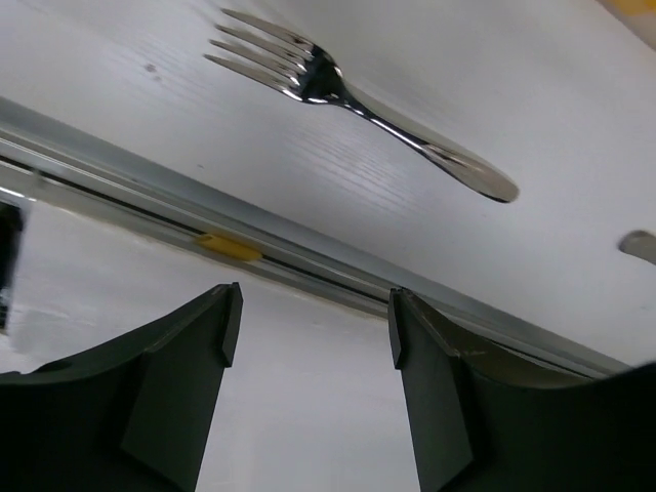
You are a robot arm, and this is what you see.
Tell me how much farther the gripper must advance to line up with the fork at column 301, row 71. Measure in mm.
102 mm.

